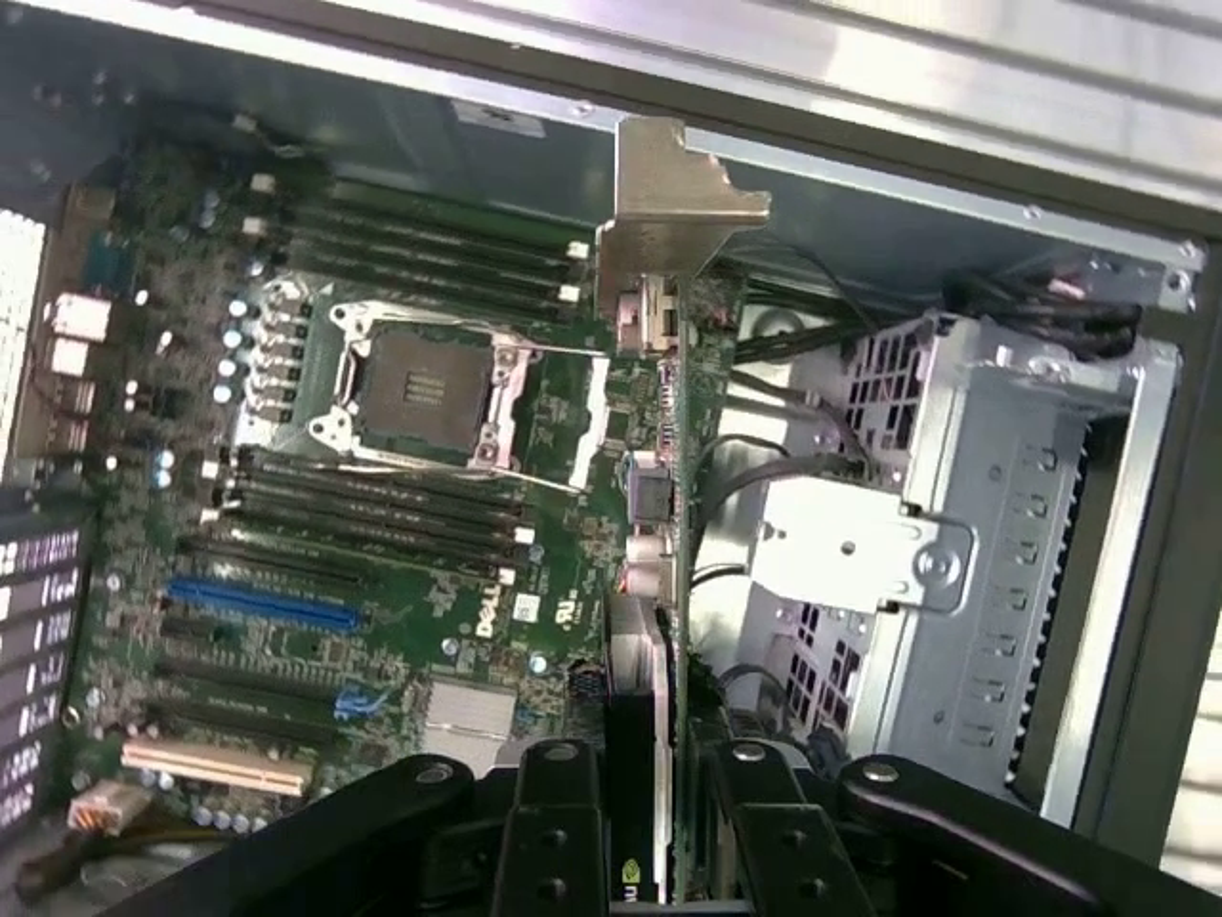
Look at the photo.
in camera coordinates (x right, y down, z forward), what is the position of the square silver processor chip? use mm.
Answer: [-89, -39, 361]
